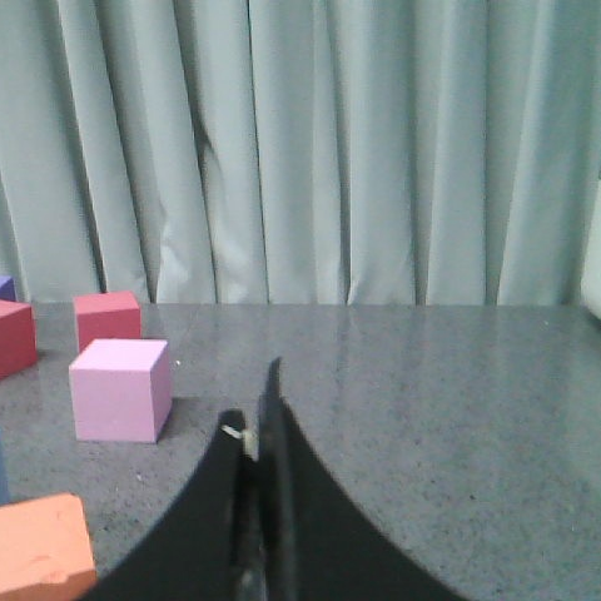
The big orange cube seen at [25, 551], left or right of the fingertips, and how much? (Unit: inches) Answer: 3.9 in left
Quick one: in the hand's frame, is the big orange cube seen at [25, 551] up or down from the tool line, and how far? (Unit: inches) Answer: 5.3 in down
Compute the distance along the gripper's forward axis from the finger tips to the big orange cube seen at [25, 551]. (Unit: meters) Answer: 0.116 m
